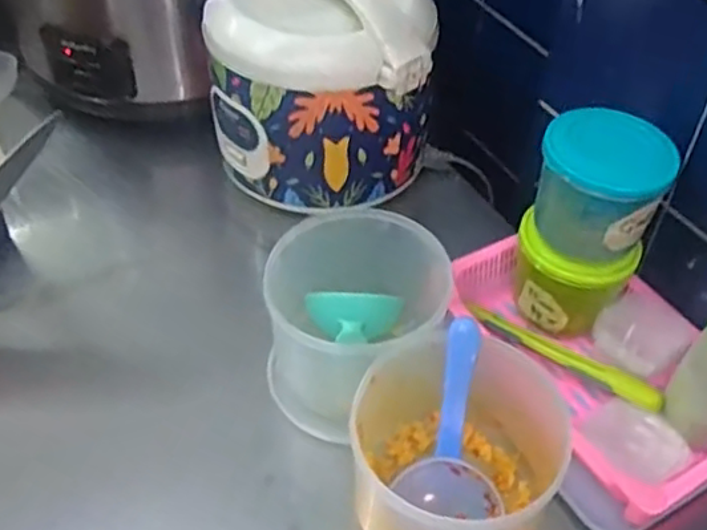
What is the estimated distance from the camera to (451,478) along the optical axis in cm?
61.6

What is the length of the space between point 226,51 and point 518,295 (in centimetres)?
39.0

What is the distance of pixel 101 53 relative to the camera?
0.959 m

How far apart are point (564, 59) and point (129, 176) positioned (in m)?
0.610

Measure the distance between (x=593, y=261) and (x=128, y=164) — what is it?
0.663 metres

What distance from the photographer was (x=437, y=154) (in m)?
0.996

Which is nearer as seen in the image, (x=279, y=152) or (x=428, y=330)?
(x=428, y=330)

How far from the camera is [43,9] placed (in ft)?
3.049

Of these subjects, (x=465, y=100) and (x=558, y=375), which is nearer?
(x=558, y=375)

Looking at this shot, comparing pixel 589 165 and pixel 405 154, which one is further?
pixel 405 154

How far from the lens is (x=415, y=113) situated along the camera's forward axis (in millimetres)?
856

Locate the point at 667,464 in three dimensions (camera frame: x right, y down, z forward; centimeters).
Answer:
(27.7, 17.6, 66.0)

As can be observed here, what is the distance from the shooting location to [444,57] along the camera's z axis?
113.6 cm

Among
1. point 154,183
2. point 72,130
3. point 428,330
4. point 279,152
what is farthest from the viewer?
point 154,183

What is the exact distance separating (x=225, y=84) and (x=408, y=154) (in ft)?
0.725

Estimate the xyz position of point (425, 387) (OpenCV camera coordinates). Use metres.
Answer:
(0.067, 0.112, 0.700)

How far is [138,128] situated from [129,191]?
0.093m

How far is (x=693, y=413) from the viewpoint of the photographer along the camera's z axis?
0.653 m

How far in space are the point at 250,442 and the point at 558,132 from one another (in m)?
0.397

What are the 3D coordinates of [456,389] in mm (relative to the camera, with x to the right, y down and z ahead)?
(84, 102, 619)

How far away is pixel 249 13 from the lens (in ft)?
2.585

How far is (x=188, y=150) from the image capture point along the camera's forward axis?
3.599ft

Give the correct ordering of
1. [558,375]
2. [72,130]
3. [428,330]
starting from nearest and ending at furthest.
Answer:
[428,330], [558,375], [72,130]
